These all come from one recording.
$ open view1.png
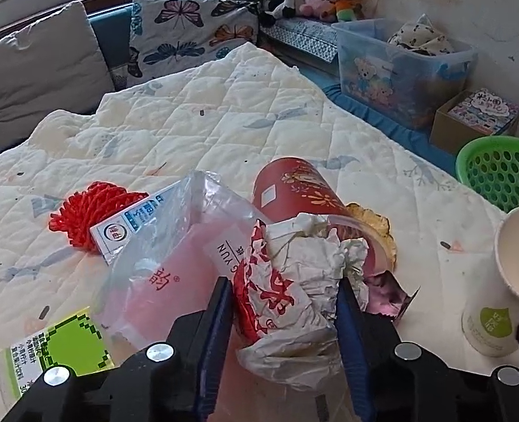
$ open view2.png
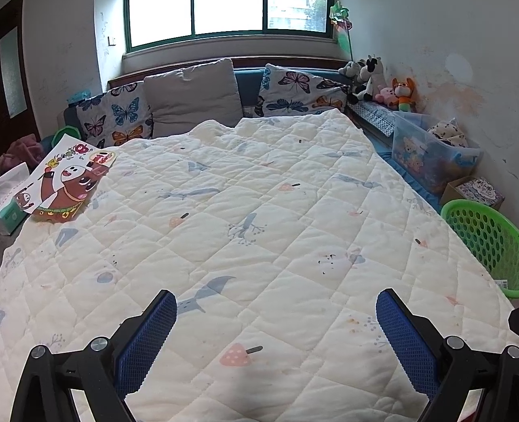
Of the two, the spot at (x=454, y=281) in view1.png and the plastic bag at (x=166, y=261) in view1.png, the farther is the spot at (x=454, y=281) in view1.png.
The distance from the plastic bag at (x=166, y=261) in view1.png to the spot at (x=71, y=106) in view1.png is 1404 millimeters.
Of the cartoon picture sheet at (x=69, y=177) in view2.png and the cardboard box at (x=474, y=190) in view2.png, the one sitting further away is the cardboard box.
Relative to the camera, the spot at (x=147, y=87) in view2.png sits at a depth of 1355 millimeters.
